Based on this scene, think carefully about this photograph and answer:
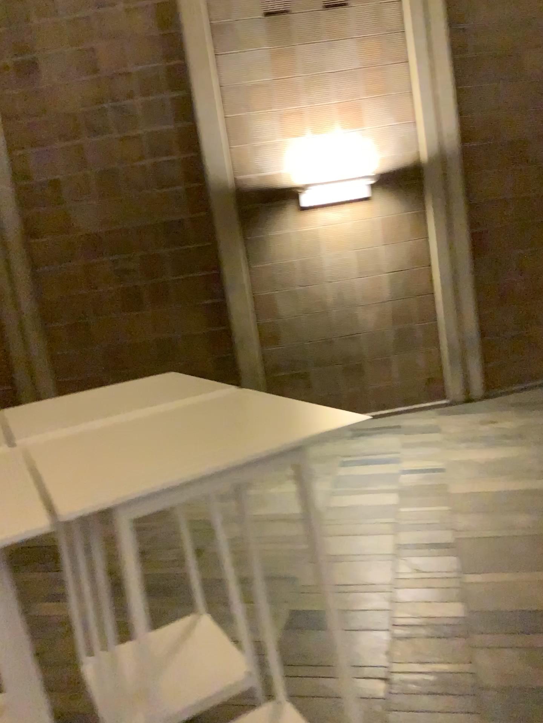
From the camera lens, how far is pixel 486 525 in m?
3.13

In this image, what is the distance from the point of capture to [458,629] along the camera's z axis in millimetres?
2328

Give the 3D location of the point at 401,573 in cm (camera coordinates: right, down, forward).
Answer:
(61, 102, 278)

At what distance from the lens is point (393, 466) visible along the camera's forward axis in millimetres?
4191

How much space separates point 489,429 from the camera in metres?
4.71

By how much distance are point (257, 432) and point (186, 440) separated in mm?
149

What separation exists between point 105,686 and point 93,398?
938 millimetres

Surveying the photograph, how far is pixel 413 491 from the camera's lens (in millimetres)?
3689

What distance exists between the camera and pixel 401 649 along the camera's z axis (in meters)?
2.26

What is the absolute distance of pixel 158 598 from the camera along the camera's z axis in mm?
2875

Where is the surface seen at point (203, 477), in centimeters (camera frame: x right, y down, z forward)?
(-12, 22, 107)

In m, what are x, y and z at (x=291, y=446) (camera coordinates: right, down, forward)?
(0.04, 0.18, 1.13)

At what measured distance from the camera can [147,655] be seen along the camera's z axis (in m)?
1.97

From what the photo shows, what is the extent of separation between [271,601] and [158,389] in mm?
1367

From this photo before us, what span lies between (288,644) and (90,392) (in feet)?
4.29

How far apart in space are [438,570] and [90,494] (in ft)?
7.27

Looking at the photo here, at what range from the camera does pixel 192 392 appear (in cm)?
166

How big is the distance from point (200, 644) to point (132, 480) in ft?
3.89
